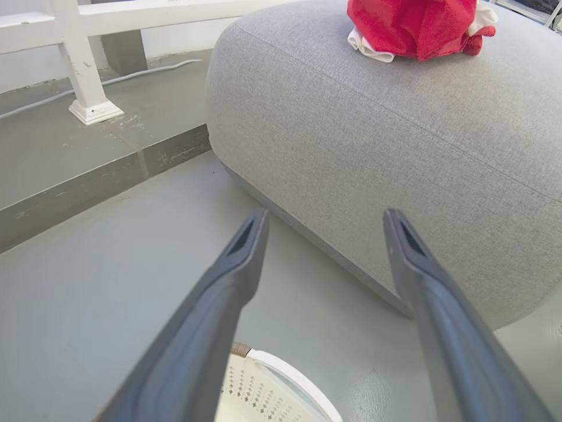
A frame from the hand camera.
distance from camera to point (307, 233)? 0.459 meters
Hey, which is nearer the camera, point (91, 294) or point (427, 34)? Point (427, 34)
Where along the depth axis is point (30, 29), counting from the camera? 0.435 meters
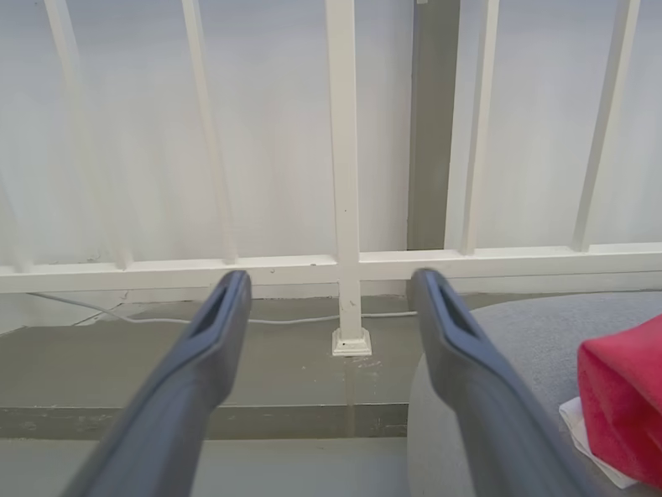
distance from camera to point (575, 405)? 0.272 meters
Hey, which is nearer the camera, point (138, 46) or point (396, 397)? Point (396, 397)
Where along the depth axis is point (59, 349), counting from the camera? 0.812 meters
